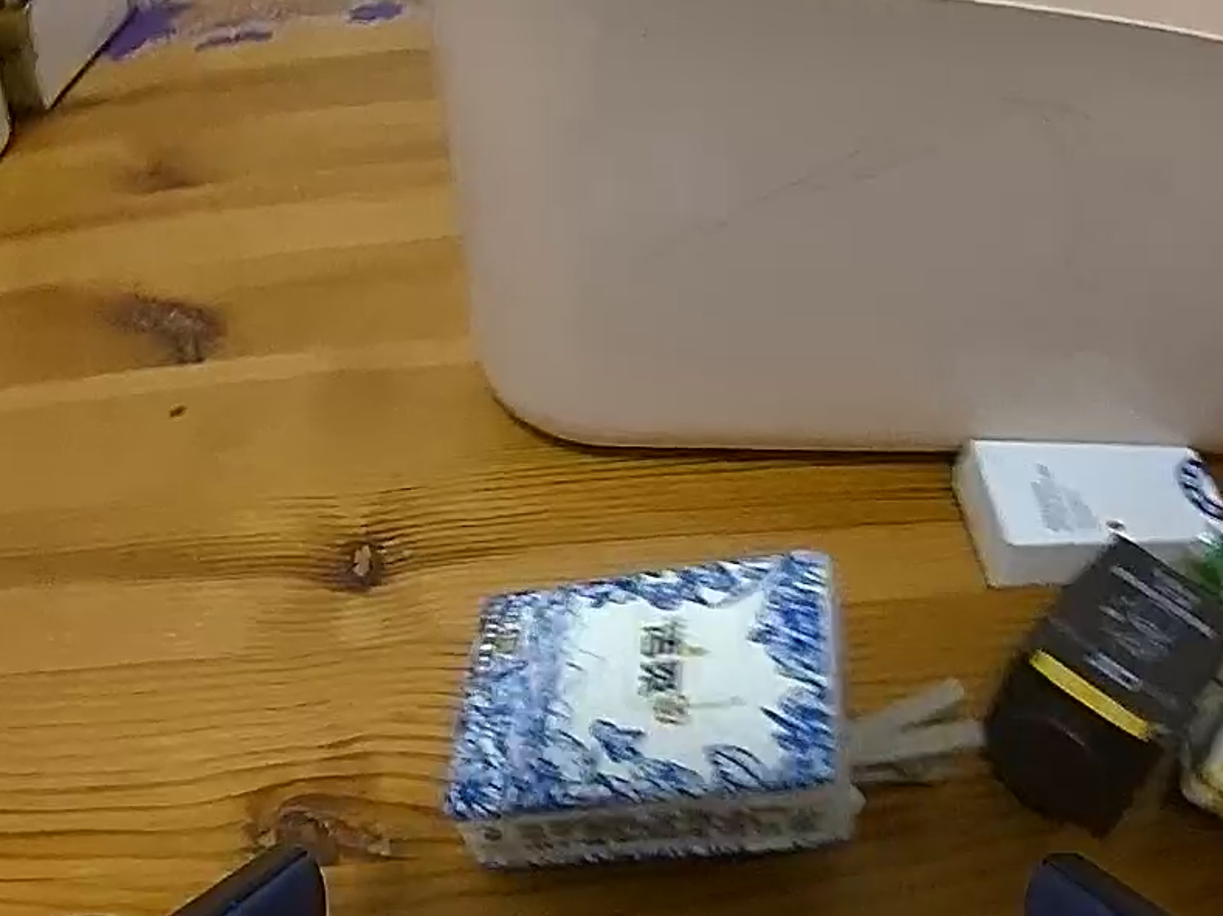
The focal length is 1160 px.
Does the blue-and-white tissue pack at (664, 710) have a width larger than 90 millimeters? no
Any idea how far the blue-and-white tissue pack at (664, 710) is from the beige plastic basket at (862, 123)? 104 millimeters
